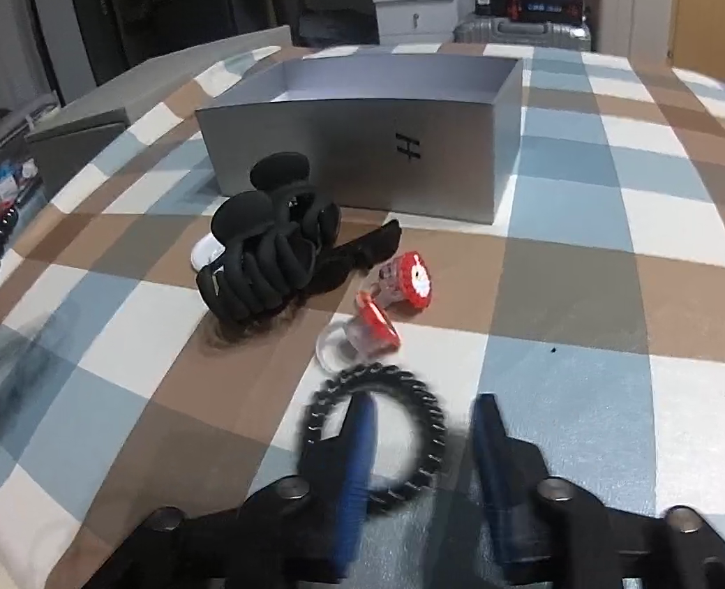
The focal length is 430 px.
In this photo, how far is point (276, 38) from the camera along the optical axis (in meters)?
0.615

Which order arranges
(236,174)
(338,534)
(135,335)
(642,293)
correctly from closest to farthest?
(338,534), (642,293), (135,335), (236,174)

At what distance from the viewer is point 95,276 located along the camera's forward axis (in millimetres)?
244

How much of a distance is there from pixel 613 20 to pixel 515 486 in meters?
1.700

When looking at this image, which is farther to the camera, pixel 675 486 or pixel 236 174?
pixel 236 174

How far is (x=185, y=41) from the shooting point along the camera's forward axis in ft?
5.973

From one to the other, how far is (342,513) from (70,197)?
422mm

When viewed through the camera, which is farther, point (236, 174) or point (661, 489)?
point (236, 174)

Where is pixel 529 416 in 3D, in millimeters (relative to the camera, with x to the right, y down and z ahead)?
(54, 41, 130)

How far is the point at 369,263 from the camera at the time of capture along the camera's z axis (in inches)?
7.60

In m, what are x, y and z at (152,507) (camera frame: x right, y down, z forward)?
(-0.078, 0.075, 0.128)

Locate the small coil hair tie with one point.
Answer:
[432,429]

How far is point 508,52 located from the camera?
0.463 meters

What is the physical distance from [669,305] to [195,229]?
0.262 m

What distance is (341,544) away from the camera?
6.8cm

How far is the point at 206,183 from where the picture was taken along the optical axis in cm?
30.4

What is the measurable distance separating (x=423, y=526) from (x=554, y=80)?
0.425m

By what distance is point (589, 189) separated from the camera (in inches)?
8.59
